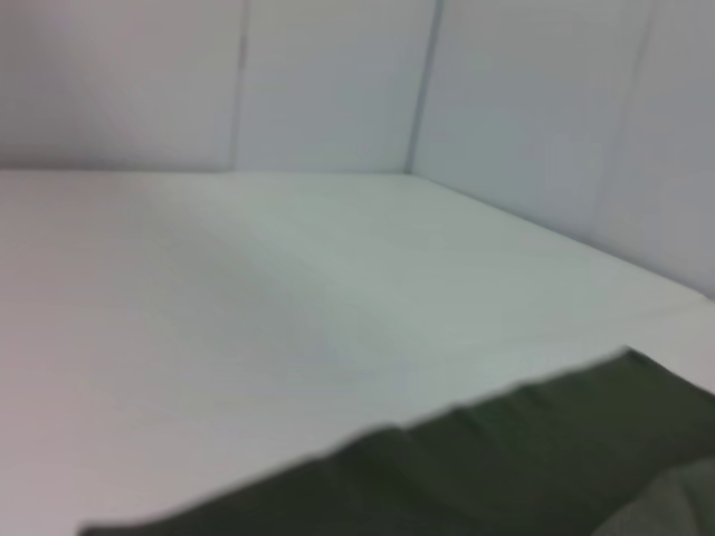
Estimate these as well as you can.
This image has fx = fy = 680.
The shirt at (525, 458) appears at a camera distance of 43.6 cm.
The table at (280, 280) is farther from the camera than point (225, 373) by 18.2 cm.
The z-distance from the camera to point (516, 490) is 40.2 cm.
In camera coordinates, point (47, 351) has a depth of 46.1 cm.
